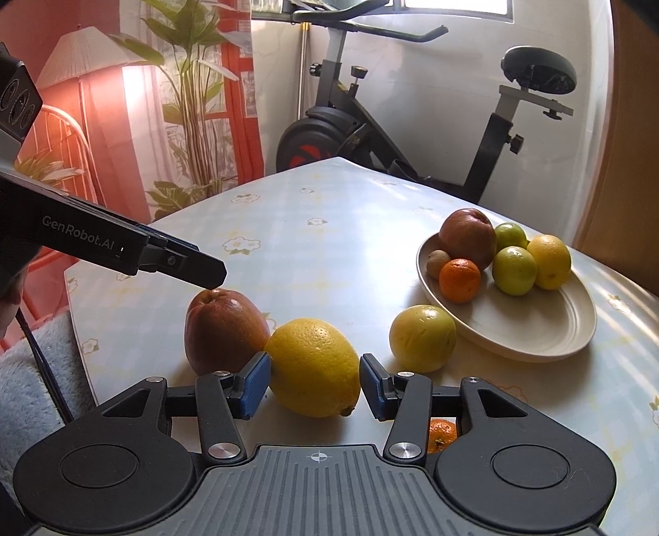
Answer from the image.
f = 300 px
can see the big lemon: Yes.
pixel of the oval plate: (535, 330)
yellow-green citrus pixel: (422, 338)
camera depth of the surface at (175, 153): 68 cm.
